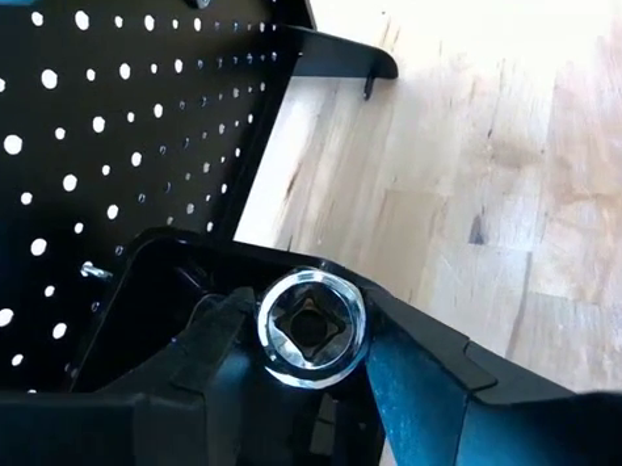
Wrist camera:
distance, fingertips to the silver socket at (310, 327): 0.009 m
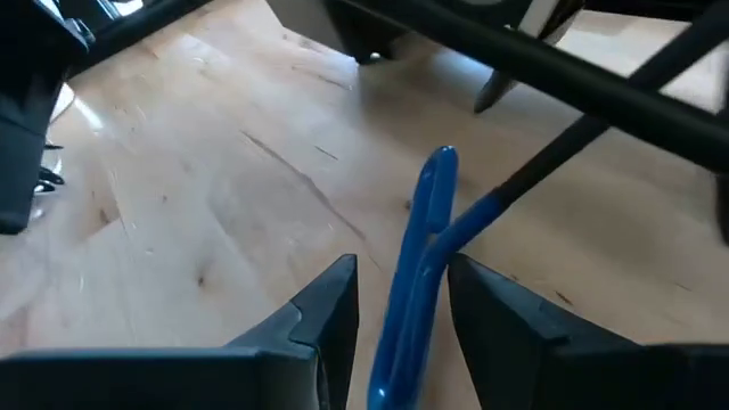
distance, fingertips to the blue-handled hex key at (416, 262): 0.016 m
